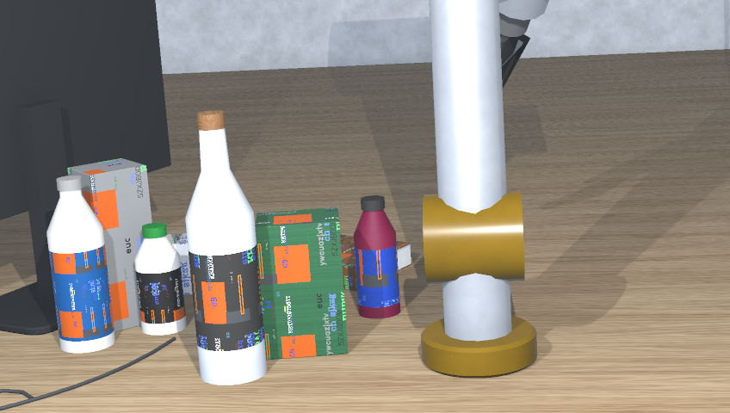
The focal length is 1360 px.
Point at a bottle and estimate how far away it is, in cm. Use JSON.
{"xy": [159, 283], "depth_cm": 168.9}
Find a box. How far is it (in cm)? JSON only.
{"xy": [301, 283], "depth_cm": 156.9}
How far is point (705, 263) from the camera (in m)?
1.86
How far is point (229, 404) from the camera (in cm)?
145.7
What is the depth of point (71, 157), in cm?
186.5
